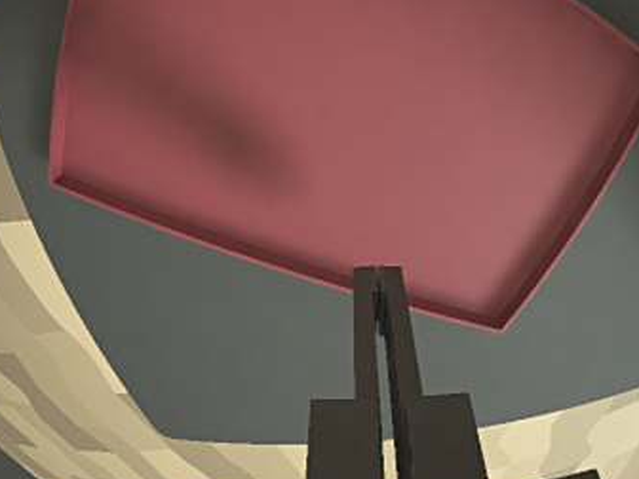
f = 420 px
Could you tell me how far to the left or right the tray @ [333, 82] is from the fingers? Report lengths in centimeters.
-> left: 1.6 cm
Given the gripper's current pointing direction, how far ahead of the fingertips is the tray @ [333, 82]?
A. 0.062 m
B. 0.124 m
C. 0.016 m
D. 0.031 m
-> D. 0.031 m
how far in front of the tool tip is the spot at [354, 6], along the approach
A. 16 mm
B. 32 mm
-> B. 32 mm
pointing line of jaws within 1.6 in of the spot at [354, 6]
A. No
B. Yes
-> A. No
